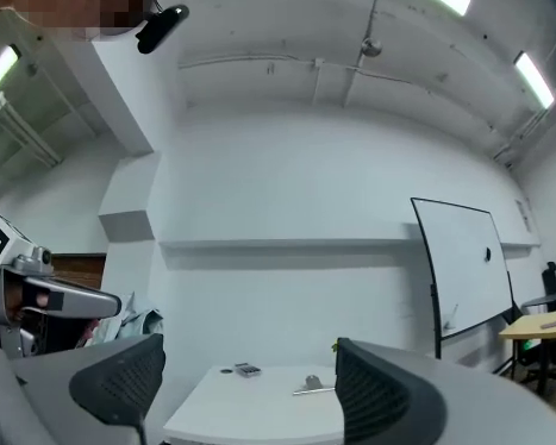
Camera-to-clip at (313, 387) range? Measure in mm. -> 520 mm
Would the spot at (355, 296) be more than 810 mm from the camera in this shot? -> yes
Tell me the distance from the camera to the spot at (129, 262). Measure in mm. -> 912 mm
Could you estimate how far the spot at (263, 277) is from the camera? Measure in mm. -> 1151 mm
Please tell me the depth of the spot at (392, 121) as seen from the camera. Measure in mm. -> 2119 mm
